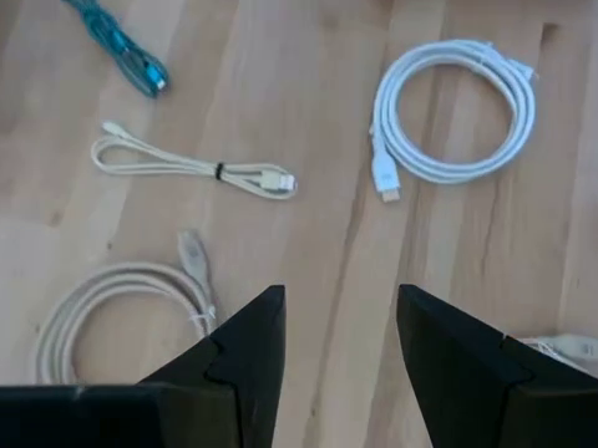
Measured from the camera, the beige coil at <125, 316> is 323 millimetres away.
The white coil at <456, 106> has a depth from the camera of 358 millimetres.
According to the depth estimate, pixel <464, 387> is 70 millimetres from the camera.
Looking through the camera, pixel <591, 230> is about 344 millimetres away.
